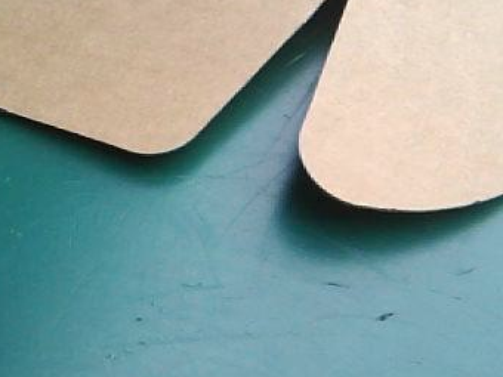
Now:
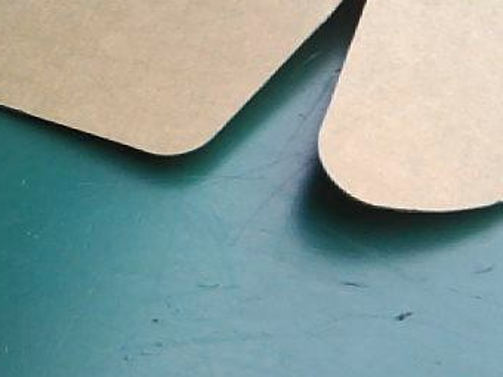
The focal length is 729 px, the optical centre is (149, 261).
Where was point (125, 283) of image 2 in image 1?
[108, 281]
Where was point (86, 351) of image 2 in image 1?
[69, 349]
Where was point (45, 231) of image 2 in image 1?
[28, 229]
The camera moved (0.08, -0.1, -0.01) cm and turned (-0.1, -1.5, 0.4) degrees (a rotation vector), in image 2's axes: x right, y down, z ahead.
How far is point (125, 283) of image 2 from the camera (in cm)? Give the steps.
Same point in image 1: (108, 281)
Lens distortion: small
With the camera's turn undone = (108, 281) rotated by (0.1, 1.5, -0.4) degrees = (127, 280)
Shift in y = 280 - 283 = -3 px, too small to triangulate
Depth by eye ~ 24.0 cm
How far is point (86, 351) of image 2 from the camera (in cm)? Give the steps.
Same point in image 1: (69, 349)
Lens distortion: small
With the camera's turn undone = (69, 349) rotated by (0.1, 1.5, -0.4) degrees = (89, 348)
Shift in x = 89 - 86 = 3 px, too small to triangulate
Depth by eye ~ 23.1 cm
